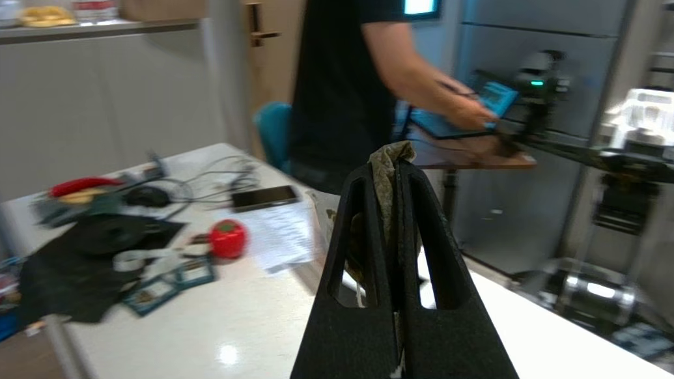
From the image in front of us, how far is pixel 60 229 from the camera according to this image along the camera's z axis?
1005mm

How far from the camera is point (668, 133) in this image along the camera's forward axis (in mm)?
1332

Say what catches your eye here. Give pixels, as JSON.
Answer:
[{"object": "tea bag", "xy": [387, 161]}]

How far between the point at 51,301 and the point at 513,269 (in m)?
1.874

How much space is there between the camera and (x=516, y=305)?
0.733 meters

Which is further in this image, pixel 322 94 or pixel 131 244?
pixel 322 94

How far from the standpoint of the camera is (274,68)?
2702 mm

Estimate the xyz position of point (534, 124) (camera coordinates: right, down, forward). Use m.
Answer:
(0.735, -0.240, 1.527)

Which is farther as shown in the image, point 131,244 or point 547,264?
point 547,264

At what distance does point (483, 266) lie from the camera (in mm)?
2055

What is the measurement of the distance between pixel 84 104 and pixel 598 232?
2321 mm

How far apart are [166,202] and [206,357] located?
558mm

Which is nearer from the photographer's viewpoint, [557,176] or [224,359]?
[224,359]

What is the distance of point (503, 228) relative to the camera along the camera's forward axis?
6.526 ft

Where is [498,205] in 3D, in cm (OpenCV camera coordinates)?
(77.1, 7.9, 197.3)

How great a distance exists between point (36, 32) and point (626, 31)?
244.6 centimetres

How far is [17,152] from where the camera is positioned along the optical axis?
191.9 cm

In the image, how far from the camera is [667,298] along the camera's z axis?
158.2 cm
